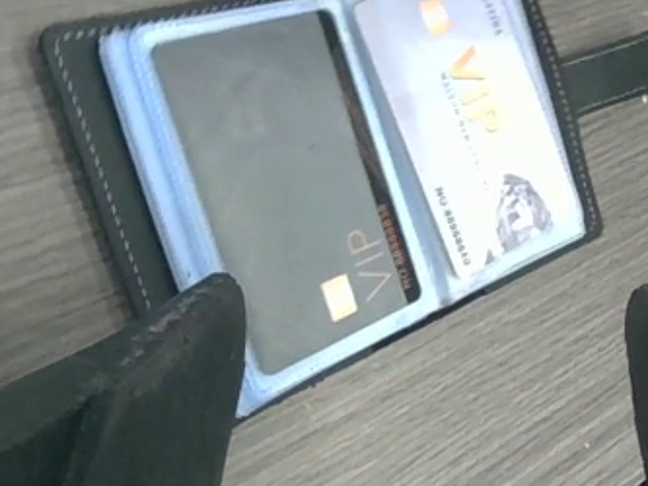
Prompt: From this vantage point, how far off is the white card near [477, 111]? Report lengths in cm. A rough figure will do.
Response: 25

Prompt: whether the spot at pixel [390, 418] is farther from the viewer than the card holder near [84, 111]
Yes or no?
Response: Yes.

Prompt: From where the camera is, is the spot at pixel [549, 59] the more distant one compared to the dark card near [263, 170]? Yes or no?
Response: Yes.

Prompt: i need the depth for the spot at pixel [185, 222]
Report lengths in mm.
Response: 206

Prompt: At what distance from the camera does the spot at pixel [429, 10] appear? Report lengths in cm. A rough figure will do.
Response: 24

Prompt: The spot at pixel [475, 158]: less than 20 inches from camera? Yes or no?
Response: Yes.

